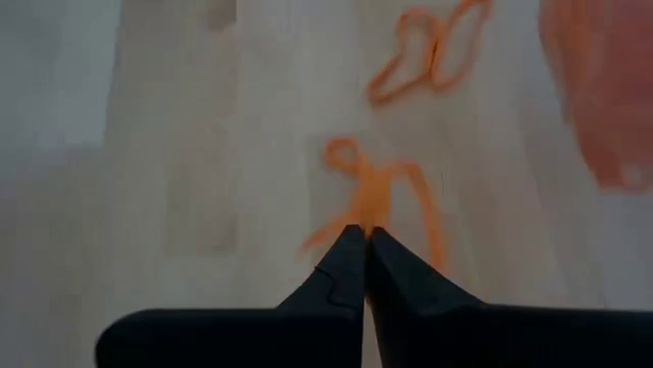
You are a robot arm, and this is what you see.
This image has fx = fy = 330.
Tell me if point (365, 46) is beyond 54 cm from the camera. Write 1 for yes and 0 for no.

0

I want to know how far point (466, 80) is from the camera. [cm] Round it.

21 cm

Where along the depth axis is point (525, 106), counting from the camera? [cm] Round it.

20 cm

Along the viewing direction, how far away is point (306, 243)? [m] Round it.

0.18 m

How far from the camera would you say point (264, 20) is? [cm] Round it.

23 cm

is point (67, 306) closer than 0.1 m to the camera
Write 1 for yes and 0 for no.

0

